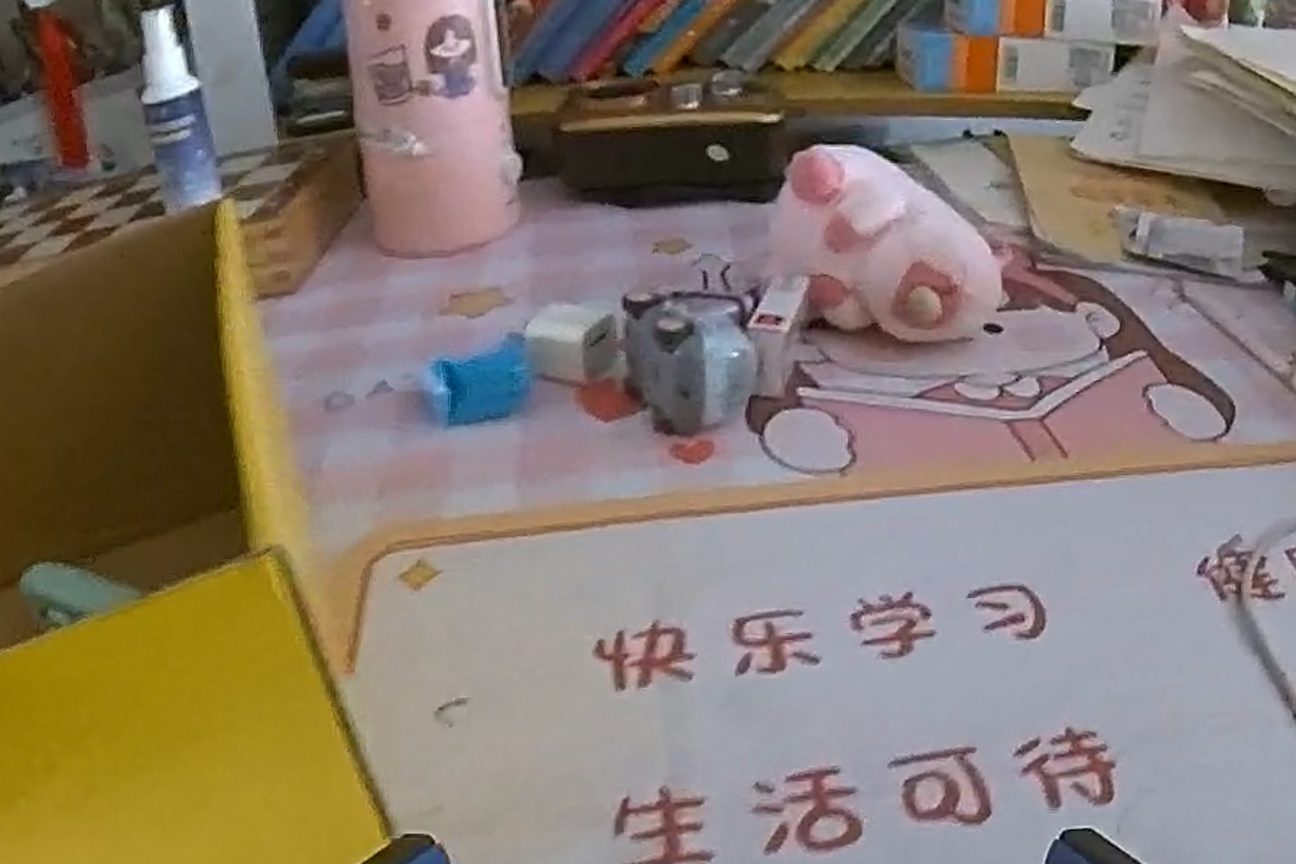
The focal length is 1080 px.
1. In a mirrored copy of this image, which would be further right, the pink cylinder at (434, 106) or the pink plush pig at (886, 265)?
the pink cylinder
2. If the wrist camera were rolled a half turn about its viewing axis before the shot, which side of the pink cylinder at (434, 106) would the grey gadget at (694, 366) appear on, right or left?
left
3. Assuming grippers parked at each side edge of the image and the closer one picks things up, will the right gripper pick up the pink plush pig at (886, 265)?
yes
